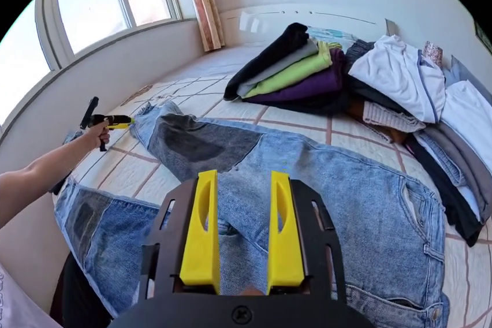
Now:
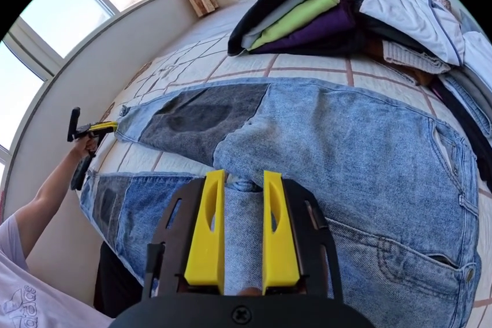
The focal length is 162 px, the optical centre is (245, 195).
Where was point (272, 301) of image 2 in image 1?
on the gripper
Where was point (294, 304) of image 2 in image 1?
on the gripper
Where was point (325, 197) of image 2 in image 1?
hidden
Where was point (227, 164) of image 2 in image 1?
hidden
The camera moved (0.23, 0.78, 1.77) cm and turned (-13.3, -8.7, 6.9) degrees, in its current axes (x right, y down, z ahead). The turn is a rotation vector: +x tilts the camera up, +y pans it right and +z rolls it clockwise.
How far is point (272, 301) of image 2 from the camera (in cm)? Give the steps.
Same point in image 1: it moves with the camera, so can't triangulate
Depth by eye: about 4.9 cm
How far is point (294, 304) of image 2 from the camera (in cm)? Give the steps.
Same point in image 1: it moves with the camera, so can't triangulate
Depth by eye: about 4.7 cm
